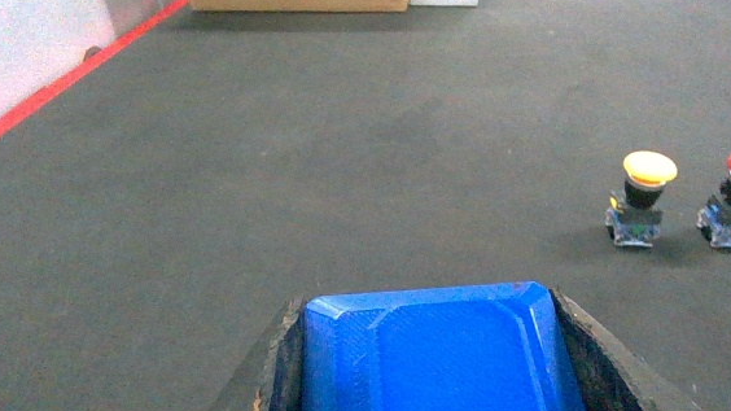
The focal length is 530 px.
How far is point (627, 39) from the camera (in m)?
0.890
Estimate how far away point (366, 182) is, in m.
0.561
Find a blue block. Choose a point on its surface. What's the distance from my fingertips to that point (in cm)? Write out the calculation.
Where the fingertips would meet: pixel (426, 321), depth ≈ 10.0 cm
Blue block: pixel (442, 393), depth ≈ 7.6 cm
Ahead = object depth − fingertip depth = 7.6 − 10.0 = -2.4 cm
Right of the fingertips ≈ 0.0 cm
Down from the fingertips ≈ 0.5 cm
Total distance = √(ahead² + right² + down²) = √((-2.4)² + 0.0² + 0.5²) = 2.5 cm
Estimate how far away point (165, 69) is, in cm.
85.9
